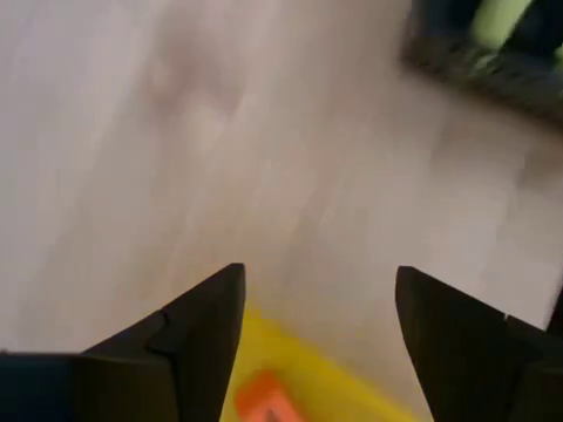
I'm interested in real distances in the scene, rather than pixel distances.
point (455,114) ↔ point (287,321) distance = 13.3 cm.
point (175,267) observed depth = 17.1 cm.
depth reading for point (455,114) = 19.1 cm.
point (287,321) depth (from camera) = 17.8 cm.
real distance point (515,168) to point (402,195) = 6.4 cm.
